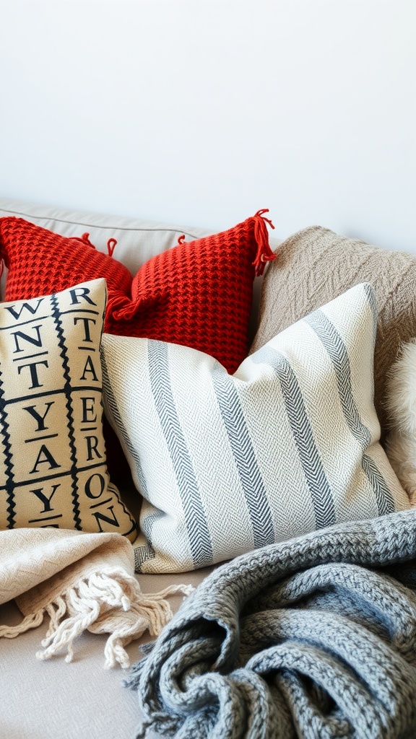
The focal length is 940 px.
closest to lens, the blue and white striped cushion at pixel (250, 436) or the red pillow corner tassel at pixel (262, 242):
The blue and white striped cushion
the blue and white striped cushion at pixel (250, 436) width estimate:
0.42 metres
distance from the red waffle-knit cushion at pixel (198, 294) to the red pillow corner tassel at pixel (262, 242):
0.17 metres
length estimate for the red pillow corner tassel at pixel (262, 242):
0.13 metres
